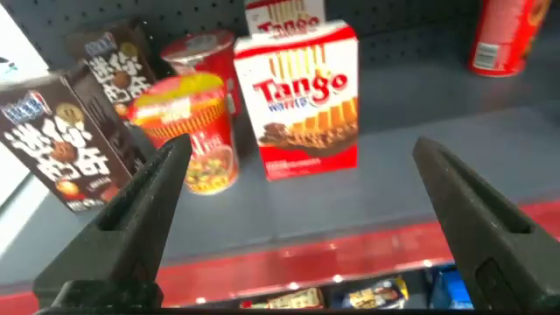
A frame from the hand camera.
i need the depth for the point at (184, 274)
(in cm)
25.1 cm.
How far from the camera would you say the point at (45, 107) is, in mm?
238 mm.
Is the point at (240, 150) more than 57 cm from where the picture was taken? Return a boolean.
False
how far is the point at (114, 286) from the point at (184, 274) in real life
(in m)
0.203 m.
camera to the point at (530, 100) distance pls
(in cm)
34.0 cm.
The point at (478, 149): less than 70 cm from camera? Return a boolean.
True
